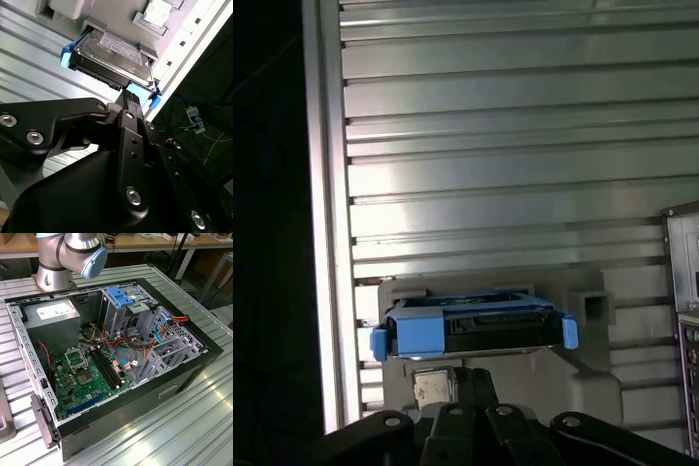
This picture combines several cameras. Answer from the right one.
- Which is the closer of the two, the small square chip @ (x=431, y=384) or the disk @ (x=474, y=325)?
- the disk
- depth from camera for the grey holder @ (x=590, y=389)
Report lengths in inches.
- 9.0 inches
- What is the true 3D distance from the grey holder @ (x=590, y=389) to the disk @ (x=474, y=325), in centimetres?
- 8.1 centimetres
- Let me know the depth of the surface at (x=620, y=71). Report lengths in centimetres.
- 39.9 centimetres
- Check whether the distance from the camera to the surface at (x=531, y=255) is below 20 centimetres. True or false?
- false
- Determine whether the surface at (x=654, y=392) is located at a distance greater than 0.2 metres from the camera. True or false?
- true
